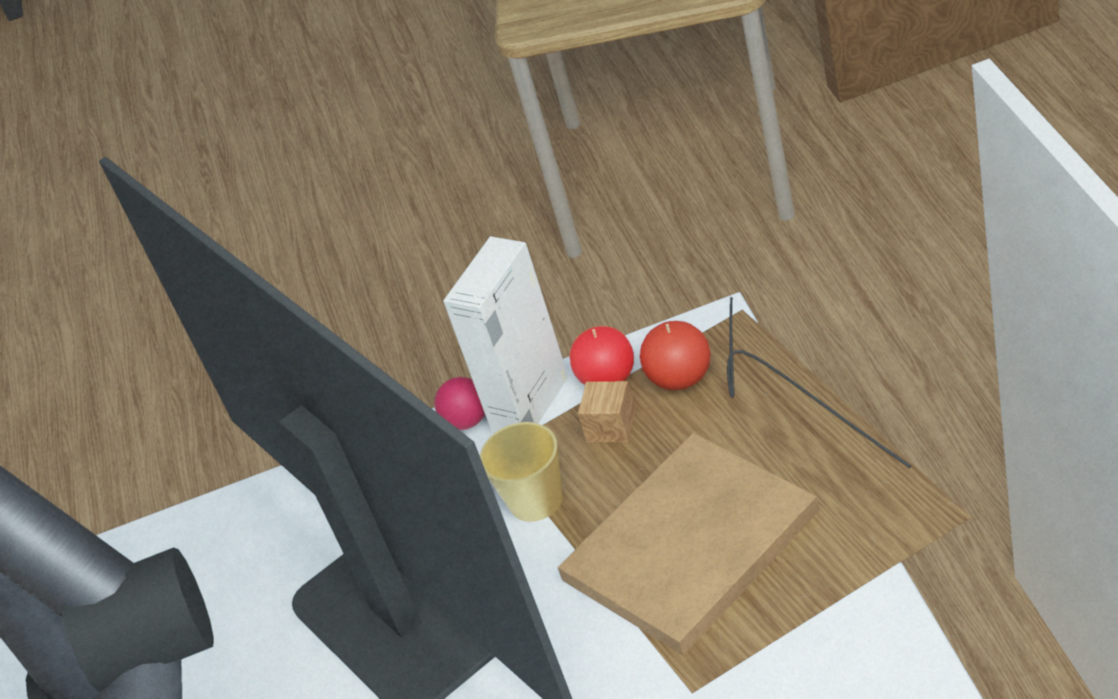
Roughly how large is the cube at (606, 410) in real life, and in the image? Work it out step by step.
Physical size ≈ 6.1 cm
Endpoints: (606, 382), (606, 441)
Size in the image = 441 - 382 = 59 px
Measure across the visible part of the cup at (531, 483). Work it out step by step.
Physical size ≈ 10.0 cm
Endpoints: (509, 425), (545, 518)
Size in the image = √((545 - 509)² + (518 - 425)²) = 100 px
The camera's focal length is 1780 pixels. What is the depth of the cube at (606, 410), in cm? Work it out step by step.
Depth = focal length × physical size / size in the image = 1780 × 6.1 / 59 = 184.0 cm
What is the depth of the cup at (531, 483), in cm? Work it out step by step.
Depth = focal length × physical size / size in the image = 1780 × 10.0 / 100 = 178.0 cm
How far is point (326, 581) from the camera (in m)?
1.779
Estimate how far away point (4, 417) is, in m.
3.194
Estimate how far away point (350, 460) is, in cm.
155.4
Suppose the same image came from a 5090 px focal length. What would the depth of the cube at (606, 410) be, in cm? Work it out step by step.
Depth = focal length × physical size / size in the image = 5090 × 6.1 / 59 = 526.3 cm
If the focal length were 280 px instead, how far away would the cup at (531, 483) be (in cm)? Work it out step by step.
Depth = focal length × physical size / size in the image = 280 × 10.0 / 100 = 28.0 cm
